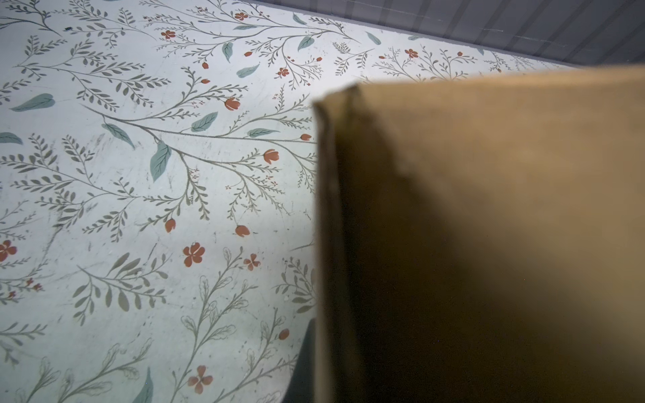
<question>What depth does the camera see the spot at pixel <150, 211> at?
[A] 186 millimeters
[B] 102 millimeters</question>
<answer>[A]</answer>
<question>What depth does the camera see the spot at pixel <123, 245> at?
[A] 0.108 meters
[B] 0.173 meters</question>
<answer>[B]</answer>
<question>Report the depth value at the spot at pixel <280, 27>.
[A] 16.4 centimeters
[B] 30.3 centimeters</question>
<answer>[B]</answer>
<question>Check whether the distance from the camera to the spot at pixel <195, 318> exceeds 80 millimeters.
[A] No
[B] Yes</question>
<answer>[B]</answer>
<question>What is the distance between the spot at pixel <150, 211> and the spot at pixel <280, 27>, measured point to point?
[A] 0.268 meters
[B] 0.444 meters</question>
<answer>[A]</answer>
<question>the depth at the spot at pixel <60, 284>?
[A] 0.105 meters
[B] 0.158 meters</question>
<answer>[B]</answer>
